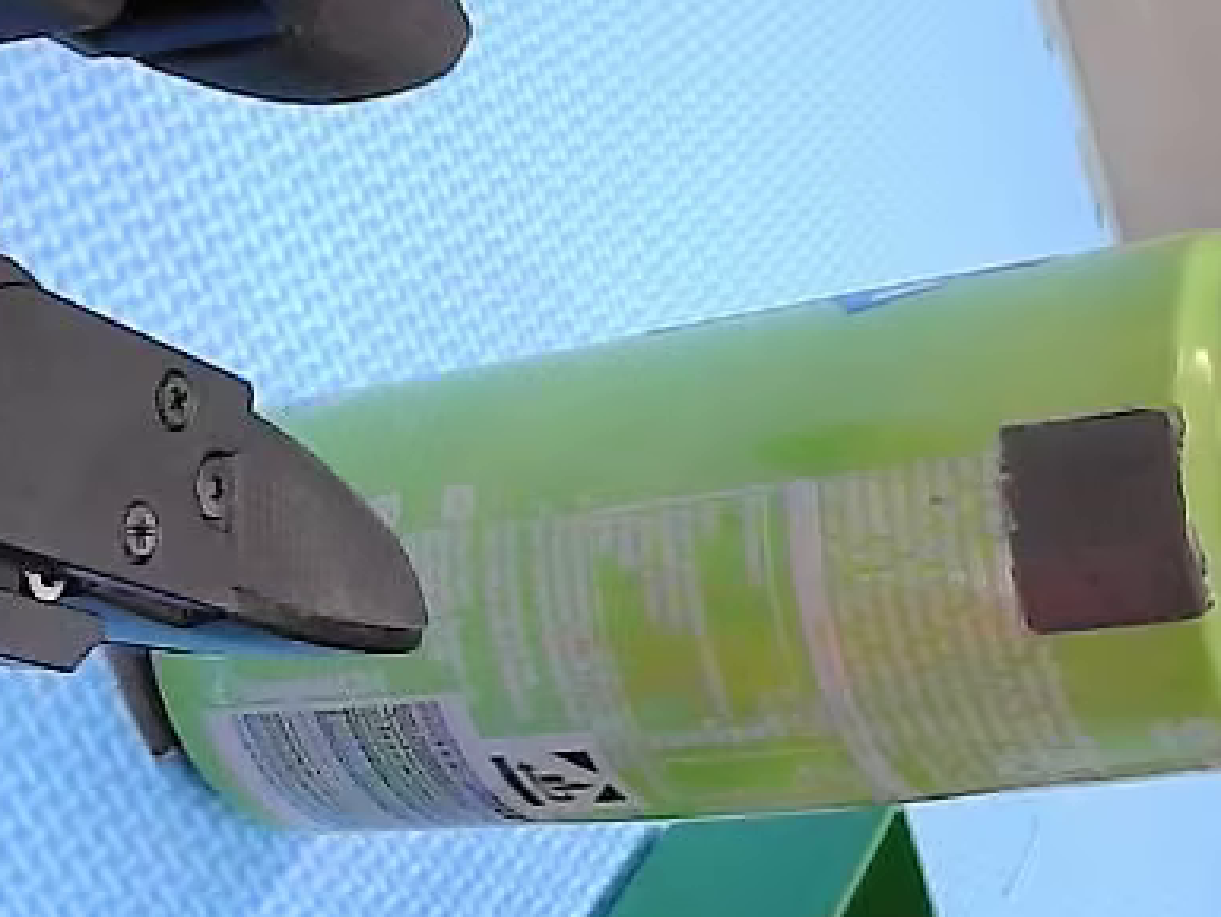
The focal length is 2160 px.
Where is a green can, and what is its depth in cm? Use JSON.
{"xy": [1013, 528], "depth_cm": 19.6}
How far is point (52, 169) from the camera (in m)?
0.252
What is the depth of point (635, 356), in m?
0.233
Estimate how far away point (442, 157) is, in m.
0.334
